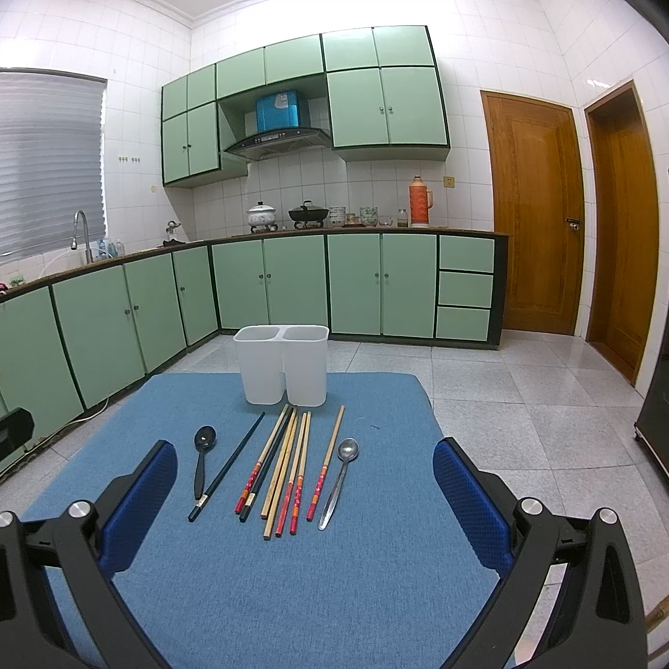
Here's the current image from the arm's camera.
what's the real distance the metal spoon at 347,451 to the dark chopstick at 212,486
In centimeters, please. Answer in a sentence. Taking depth into account, the metal spoon at 347,451 and the dark chopstick at 212,486 are 17.9 centimeters apart.
Please compute the straight-line distance between the black spoon at 207,437 and the white bin at 258,347. In centimeters, please. Answer in a sentence. The vector from the black spoon at 207,437 to the white bin at 258,347 has a length of 15.8 centimeters.
the metal spoon at 347,451 or the white bin at 258,347 nearer to camera
Answer in a sentence. Between the metal spoon at 347,451 and the white bin at 258,347, the one that comes first in depth is the metal spoon.
At what distance from the camera does the dark chopstick at 212,486 appear? In centimeters, please. Answer in a sentence. From the viewpoint of this photo, the dark chopstick at 212,486 is 35.0 centimeters away.
how wide the white bin at 258,347 is? In centimeters, please. Answer in a sentence. The breadth of the white bin at 258,347 is about 7.1 centimeters.
Length of the white bin at 258,347 (longest side)? In centimeters, please. Answer in a sentence. The longest side of the white bin at 258,347 is approximately 13.5 centimeters.
